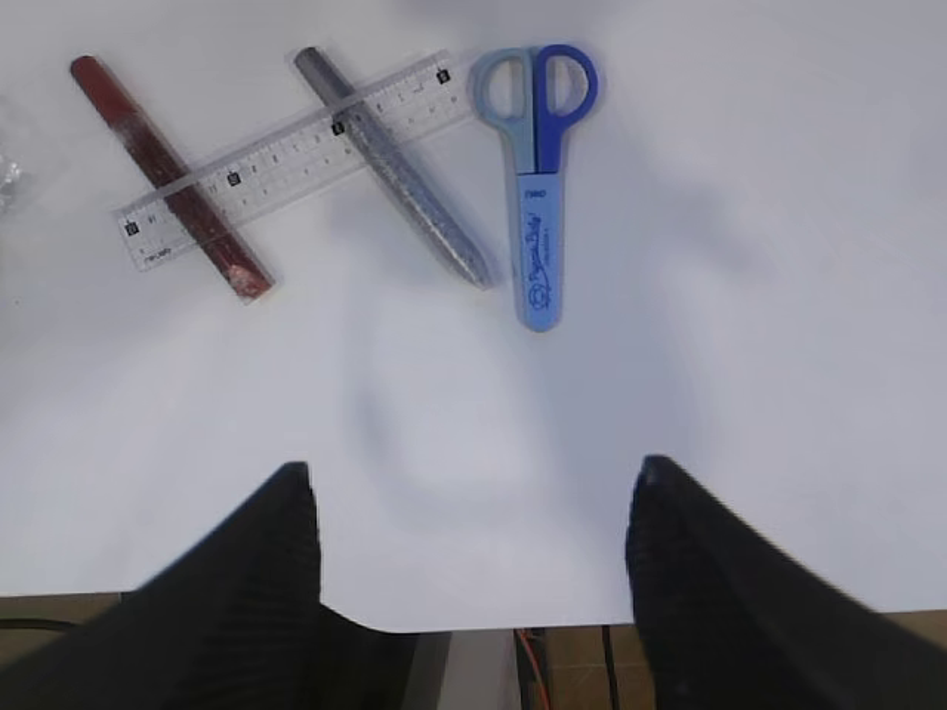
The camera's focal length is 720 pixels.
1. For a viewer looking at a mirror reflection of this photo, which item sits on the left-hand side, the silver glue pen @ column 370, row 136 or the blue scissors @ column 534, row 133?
the blue scissors
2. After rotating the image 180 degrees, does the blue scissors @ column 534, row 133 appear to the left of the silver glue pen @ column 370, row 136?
yes
